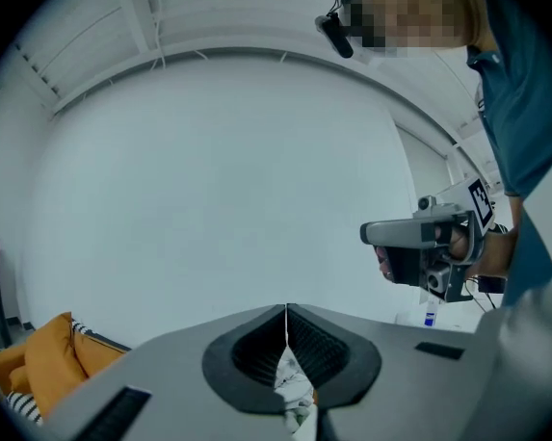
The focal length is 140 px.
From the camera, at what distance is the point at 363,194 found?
2.247 ft

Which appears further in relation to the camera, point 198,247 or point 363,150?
point 363,150

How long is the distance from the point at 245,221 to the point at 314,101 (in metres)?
0.89

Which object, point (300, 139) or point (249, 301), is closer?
point (249, 301)

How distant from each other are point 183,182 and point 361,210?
0.85 meters

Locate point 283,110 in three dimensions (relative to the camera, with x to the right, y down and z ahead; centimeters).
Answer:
(3.9, -63.7, 73.2)

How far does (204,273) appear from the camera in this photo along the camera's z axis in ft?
1.71

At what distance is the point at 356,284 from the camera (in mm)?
592

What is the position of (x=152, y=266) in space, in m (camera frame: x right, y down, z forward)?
(-0.520, 0.185, 0.493)

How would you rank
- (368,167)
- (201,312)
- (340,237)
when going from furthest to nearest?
1. (368,167)
2. (340,237)
3. (201,312)

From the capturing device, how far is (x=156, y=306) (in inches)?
17.93

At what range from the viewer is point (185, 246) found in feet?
1.75

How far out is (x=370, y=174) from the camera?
72.1 cm

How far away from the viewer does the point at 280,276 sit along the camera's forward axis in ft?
1.82

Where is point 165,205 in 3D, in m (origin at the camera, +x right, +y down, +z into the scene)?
(-0.484, -0.070, 0.555)

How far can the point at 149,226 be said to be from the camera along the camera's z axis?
1.726 feet

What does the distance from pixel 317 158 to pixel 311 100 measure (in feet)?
1.56

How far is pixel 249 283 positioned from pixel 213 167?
1.730 feet

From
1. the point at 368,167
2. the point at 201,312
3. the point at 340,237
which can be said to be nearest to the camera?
the point at 201,312

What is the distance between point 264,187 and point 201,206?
0.28 m

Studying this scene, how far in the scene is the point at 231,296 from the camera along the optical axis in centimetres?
51.4

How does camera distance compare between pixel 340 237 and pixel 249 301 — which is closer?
pixel 249 301

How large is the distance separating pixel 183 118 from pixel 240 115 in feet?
1.06
